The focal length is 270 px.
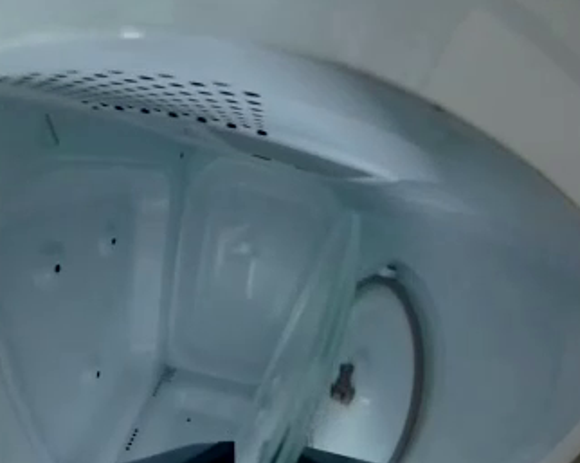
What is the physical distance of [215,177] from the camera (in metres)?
0.28

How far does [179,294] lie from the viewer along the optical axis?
0.29 m

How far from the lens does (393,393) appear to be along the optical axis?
13.8cm

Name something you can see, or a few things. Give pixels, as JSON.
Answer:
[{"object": "plate", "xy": [305, 359]}]

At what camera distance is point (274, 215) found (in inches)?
11.27

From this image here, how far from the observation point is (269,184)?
0.28m

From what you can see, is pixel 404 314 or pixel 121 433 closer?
pixel 404 314

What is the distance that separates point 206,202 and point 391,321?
0.691ft

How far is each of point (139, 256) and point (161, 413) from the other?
19.0 cm

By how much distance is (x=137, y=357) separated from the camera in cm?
24.9

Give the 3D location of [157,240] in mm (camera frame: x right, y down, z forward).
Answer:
(-128, 4, 249)

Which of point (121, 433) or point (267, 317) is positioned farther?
point (267, 317)

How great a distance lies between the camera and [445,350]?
0.11 metres

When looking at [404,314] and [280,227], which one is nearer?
[404,314]

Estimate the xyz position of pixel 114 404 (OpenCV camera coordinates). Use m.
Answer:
(-0.166, 0.155, 0.188)

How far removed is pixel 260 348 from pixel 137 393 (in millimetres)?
158

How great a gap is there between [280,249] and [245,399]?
20.5cm

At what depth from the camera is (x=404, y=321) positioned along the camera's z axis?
152mm
